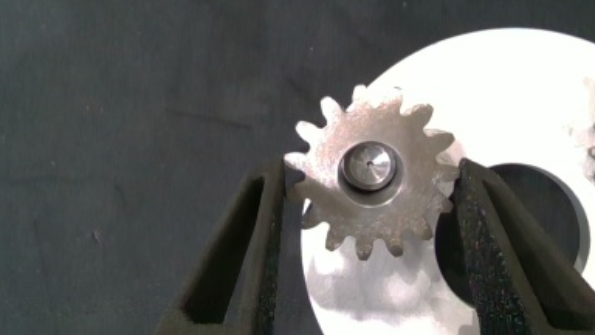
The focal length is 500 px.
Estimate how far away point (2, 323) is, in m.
0.177
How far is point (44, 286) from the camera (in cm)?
17.6
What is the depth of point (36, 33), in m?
0.173
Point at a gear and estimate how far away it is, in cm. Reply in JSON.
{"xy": [369, 166], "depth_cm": 11.9}
